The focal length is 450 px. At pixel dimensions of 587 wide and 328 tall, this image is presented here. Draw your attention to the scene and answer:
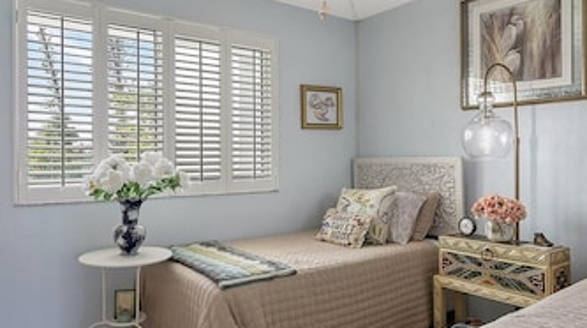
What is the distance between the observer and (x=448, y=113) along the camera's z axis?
3.46 metres

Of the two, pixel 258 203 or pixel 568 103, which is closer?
pixel 568 103

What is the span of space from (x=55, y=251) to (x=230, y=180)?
1275mm

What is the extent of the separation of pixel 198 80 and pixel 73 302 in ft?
5.50

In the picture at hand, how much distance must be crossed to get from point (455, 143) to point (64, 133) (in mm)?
2709

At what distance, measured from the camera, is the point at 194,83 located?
3.21 metres

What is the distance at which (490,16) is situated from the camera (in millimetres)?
3167

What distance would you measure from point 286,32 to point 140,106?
1.43 metres

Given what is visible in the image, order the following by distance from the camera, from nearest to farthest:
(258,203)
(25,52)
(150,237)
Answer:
(25,52)
(150,237)
(258,203)

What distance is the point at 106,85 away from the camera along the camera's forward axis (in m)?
2.79

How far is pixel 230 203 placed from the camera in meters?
3.41

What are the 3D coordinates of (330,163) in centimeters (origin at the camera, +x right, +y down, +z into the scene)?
(32, -2, 405)

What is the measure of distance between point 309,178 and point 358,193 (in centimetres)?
53

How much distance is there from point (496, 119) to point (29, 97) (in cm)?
279

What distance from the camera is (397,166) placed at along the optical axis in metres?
3.79

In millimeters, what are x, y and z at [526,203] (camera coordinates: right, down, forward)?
(1520, 253, 3067)

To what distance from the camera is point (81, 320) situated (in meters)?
2.75

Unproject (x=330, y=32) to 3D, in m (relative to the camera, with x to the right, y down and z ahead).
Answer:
(0.32, -1.19, 4.03)

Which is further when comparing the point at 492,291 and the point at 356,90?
the point at 356,90

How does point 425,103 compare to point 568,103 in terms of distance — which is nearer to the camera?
point 568,103

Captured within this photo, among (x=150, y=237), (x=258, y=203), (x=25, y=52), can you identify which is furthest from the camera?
(x=258, y=203)

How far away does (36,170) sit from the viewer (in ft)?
8.45

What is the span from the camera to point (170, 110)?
10.1 feet
